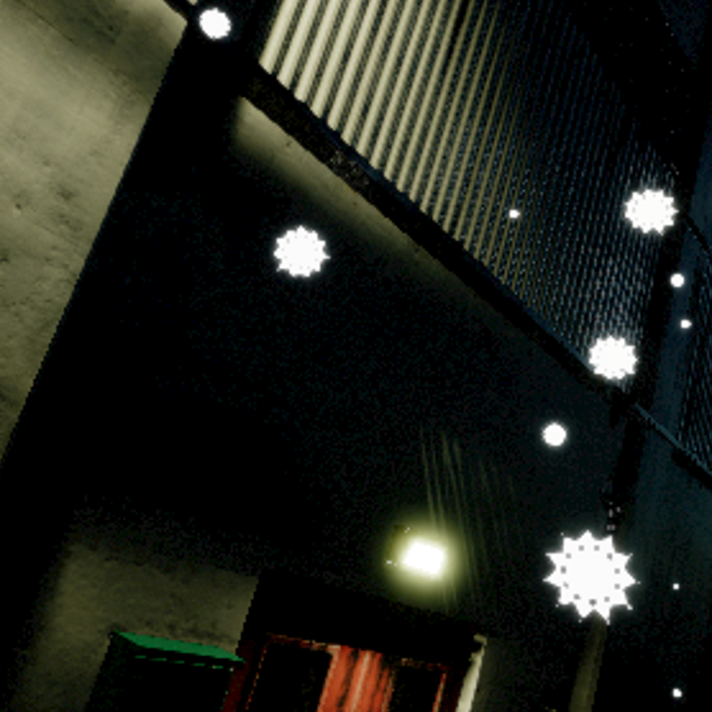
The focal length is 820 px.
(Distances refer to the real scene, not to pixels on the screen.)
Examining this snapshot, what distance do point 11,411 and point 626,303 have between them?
284 inches

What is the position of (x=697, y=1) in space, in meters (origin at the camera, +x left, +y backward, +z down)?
(-4.32, -10.17, -4.52)

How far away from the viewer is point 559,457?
8198mm

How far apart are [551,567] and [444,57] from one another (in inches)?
195

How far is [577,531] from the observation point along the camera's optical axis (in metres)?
8.64

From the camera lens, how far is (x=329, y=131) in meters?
4.85

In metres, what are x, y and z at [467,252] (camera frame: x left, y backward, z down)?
(-0.83, -6.14, -0.80)

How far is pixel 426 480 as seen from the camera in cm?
647

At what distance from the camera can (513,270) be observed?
7.21 metres

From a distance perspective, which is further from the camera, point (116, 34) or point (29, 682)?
point (29, 682)

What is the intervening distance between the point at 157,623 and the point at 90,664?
0.42 meters

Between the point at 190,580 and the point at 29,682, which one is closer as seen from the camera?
the point at 29,682

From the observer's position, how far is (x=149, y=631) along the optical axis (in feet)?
15.0

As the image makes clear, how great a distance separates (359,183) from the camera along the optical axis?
17.5ft

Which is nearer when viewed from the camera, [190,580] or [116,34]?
[116,34]

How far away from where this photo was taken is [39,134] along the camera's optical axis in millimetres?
3496

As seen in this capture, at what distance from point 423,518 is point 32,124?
4.24m

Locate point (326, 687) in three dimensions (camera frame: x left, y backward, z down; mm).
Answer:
(215, -5934, 2257)

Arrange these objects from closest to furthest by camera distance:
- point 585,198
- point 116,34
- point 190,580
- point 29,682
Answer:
1. point 116,34
2. point 29,682
3. point 190,580
4. point 585,198

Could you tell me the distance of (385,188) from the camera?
17.5 ft

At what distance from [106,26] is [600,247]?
612 cm

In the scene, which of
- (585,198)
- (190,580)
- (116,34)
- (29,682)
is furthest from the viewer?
(585,198)

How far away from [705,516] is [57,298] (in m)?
10.4
